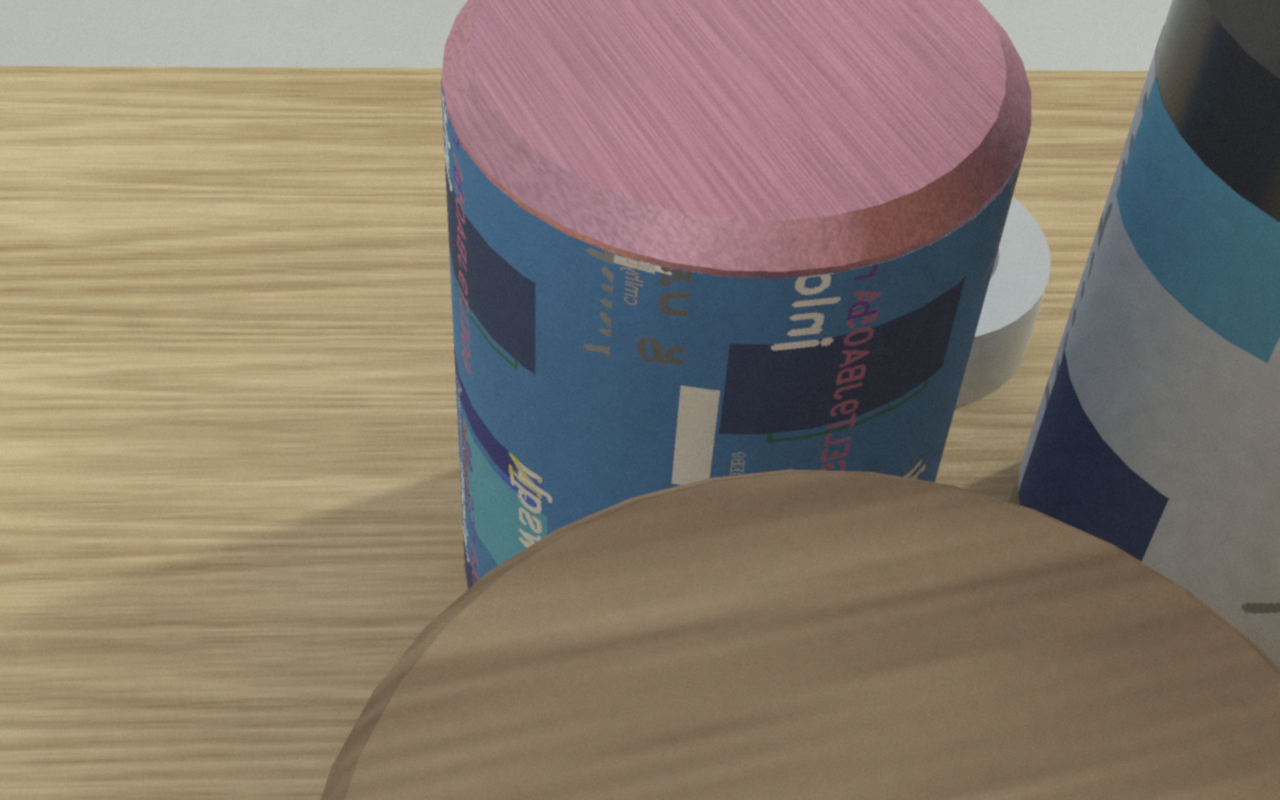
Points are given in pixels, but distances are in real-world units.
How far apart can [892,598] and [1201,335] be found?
0.122 m

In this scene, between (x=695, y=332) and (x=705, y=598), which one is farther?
(x=695, y=332)

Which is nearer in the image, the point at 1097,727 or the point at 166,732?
the point at 1097,727

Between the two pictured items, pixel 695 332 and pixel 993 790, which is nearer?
pixel 993 790

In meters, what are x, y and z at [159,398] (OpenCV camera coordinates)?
(-0.088, 0.000, 0.315)

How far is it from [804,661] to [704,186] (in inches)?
3.50

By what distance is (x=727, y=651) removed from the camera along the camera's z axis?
0.379ft

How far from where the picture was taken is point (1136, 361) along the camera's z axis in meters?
0.239

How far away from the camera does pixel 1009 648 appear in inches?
4.59

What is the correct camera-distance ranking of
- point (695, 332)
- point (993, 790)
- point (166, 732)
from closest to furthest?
1. point (993, 790)
2. point (695, 332)
3. point (166, 732)

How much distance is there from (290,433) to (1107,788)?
222mm

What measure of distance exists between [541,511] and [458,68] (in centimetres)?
6.2

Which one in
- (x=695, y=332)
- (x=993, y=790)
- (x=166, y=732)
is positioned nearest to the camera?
(x=993, y=790)

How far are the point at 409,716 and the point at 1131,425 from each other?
0.523ft

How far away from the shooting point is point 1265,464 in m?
0.230

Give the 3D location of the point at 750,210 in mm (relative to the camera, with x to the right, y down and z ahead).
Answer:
(12, -21, 191)

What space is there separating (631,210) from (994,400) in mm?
151

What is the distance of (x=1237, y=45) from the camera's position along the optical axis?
20.3 centimetres

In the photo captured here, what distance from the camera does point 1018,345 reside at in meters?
0.321

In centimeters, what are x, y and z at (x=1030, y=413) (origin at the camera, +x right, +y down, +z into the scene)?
(7.4, 0.3, 32.3)

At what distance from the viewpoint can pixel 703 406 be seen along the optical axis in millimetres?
207

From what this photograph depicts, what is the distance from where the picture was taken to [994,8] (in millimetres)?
1806

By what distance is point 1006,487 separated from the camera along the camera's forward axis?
0.310 meters
